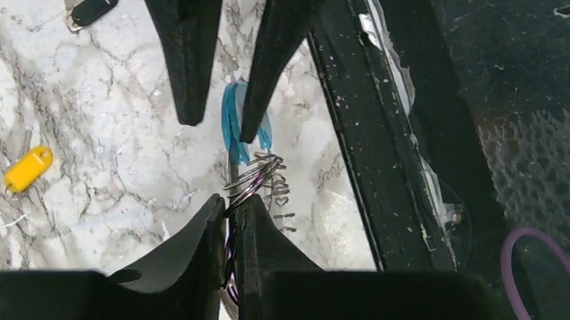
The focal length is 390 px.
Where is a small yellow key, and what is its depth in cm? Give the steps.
Location: (23, 173)
Opposite edges: (7, 188), (49, 149)
Span in the image = √((49 − 7)² + (188 − 149)²) = 57 px
True span ≈ 4.9 cm
Depth = focal length × true span ÷ span in the image = 390 × 4.9 ÷ 57 = 33.5 cm
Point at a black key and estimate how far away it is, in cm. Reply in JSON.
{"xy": [101, 1], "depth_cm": 37.2}
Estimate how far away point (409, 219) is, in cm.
36.4
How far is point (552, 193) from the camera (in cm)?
37.1
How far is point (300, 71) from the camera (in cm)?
37.5
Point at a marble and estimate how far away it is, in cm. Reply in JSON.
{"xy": [16, 83], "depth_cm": 36.2}
